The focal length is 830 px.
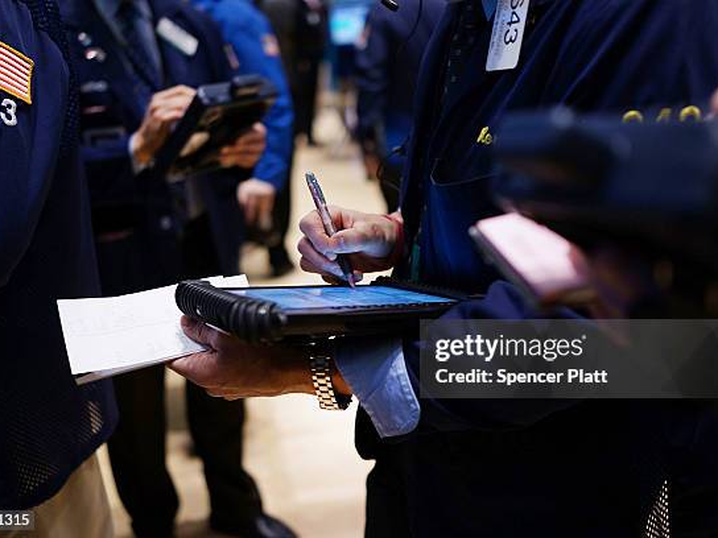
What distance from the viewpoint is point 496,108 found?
0.96m

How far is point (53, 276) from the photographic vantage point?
3.93 ft

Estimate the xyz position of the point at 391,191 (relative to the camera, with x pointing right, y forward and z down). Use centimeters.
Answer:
(10, 265, -25)

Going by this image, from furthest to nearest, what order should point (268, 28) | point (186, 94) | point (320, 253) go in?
point (268, 28) > point (186, 94) > point (320, 253)

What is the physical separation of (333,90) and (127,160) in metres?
8.50

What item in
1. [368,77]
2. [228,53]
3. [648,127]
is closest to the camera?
[648,127]

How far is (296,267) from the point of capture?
5046mm

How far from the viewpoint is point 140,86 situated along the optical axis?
208 centimetres

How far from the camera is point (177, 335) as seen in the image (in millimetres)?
1046

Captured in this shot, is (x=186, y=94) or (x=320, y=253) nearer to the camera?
(x=320, y=253)

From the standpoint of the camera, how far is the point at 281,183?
2762 millimetres

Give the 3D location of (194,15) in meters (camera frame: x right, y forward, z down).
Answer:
(-0.45, 2.26, -0.70)

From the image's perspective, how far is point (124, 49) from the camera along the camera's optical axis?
2.05 m

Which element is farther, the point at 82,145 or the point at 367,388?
the point at 82,145

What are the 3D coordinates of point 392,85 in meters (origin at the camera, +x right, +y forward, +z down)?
(0.12, 3.03, -0.67)

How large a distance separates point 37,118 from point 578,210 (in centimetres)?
81

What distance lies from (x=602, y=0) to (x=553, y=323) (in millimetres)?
335

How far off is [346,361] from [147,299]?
1.11 ft

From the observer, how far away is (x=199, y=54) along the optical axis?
2.27 meters

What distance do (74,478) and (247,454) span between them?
5.42 feet

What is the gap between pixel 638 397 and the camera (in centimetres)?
90

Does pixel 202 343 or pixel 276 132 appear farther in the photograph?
pixel 276 132

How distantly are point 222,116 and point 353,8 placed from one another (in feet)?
20.6
